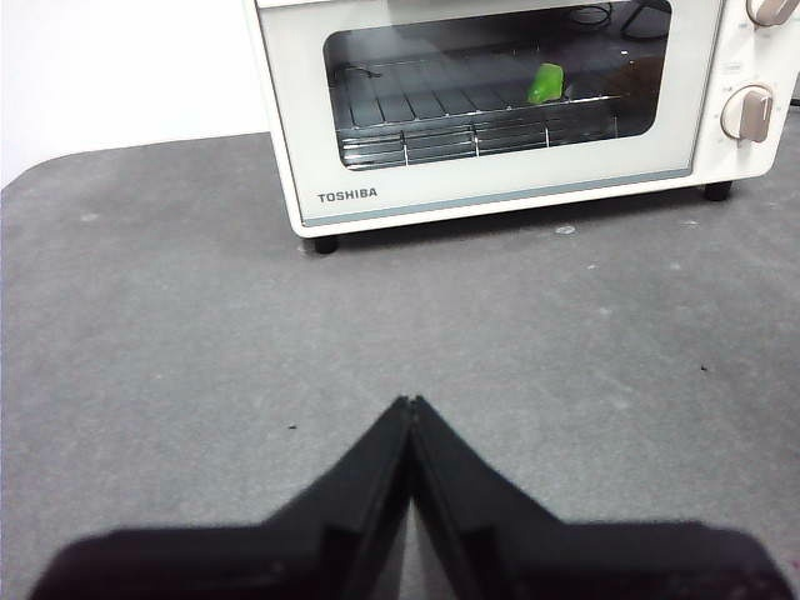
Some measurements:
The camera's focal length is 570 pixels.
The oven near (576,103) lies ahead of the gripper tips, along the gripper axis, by 12.1 in.
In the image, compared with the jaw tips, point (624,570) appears lower.
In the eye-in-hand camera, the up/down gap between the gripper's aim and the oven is 2.4 in up.
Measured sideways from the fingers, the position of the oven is 4.4 in right.
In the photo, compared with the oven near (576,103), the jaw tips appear lower.
